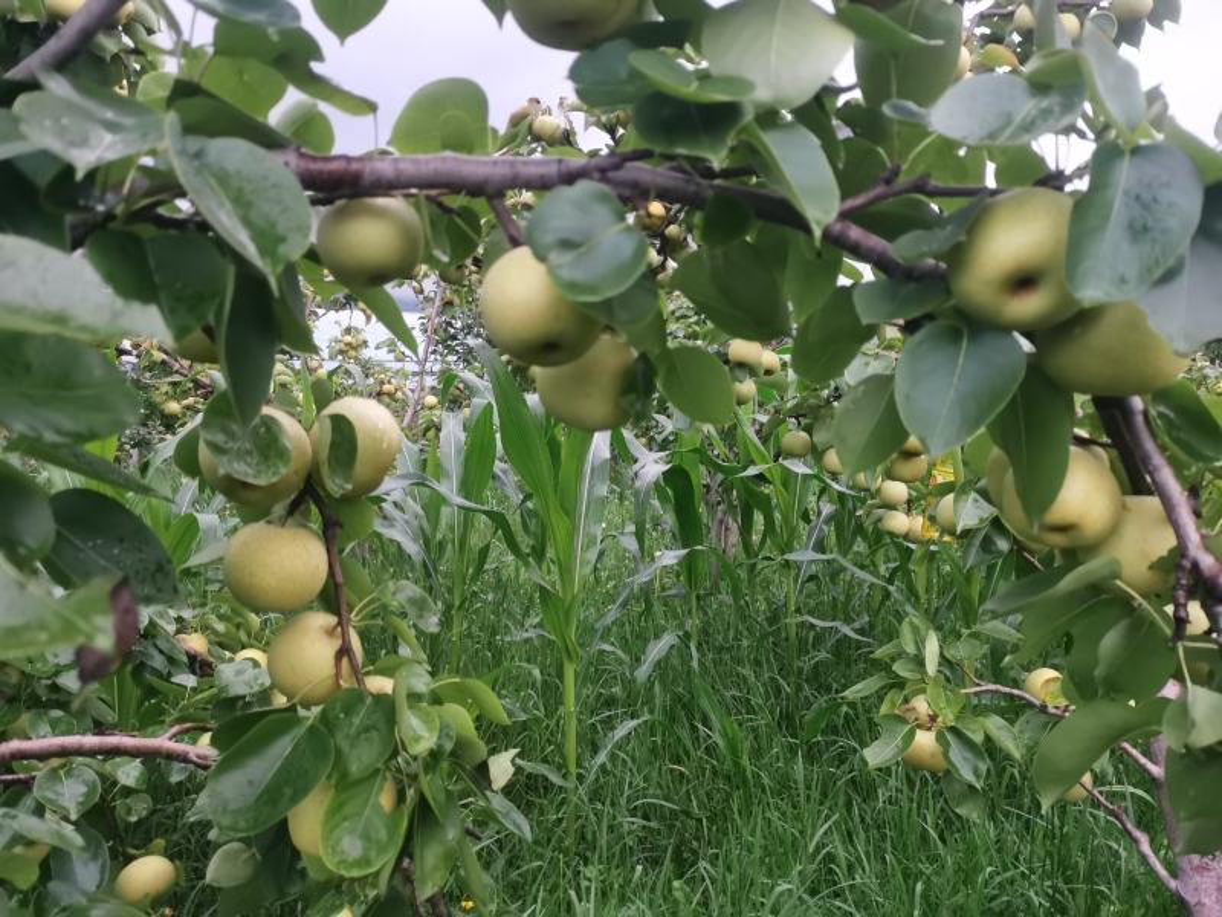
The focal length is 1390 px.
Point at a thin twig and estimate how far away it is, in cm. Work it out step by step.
Pixel: (338, 587)
Edge pixels: (312, 482), (362, 690)
Span in the image = sqrt((362 - 312)^2 + (690 - 482)^2) = 214 px
Physical span ≈ 14.8 cm
Distance from the camera = focal length * physical span / span in the image = 1390 * 14.8 / 214 = 96.1 cm
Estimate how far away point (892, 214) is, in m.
0.82
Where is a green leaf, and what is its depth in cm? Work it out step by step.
Pixel: (245, 197)
Edge pixels: (171, 124), (301, 254)
Span in the image = sqrt((301 - 171)^2 + (254 - 124)^2) = 184 px
Physical span ≈ 8.3 cm
Distance from the camera = focal length * physical span / span in the image = 1390 * 8.3 / 184 = 62.7 cm
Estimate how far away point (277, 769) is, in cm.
86.9
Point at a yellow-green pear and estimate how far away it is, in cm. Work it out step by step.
Pixel: (1108, 352)
Edge pixels: (1036, 347), (1189, 361)
Span in the image = sqrt((1189 - 1036)^2 + (361 - 347)^2) = 154 px
Physical span ≈ 8.0 cm
Distance from the camera = focal length * physical span / span in the image = 1390 * 8.0 / 154 = 72.2 cm
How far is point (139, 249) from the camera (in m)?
0.68
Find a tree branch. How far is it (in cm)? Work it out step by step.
Pixel: (573, 173)
Edge pixels: (280, 155), (944, 269)
Span in the image = sqrt((944 - 280)^2 + (269 - 155)^2) = 674 px
Physical span ≈ 35.8 cm
Distance from the camera = focal length * physical span / span in the image = 1390 * 35.8 / 674 = 73.8 cm
